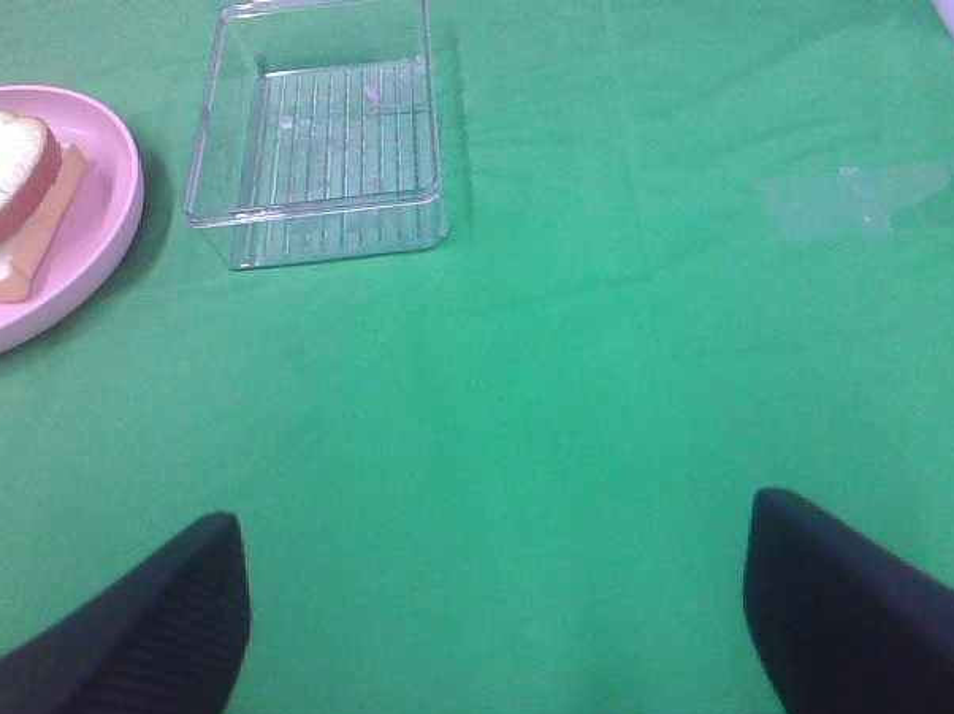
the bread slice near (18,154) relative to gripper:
Left by 25 centimeters, then up by 2 centimeters, then forward by 36 centimeters
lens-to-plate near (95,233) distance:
45 centimeters
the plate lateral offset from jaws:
Left by 21 centimeters
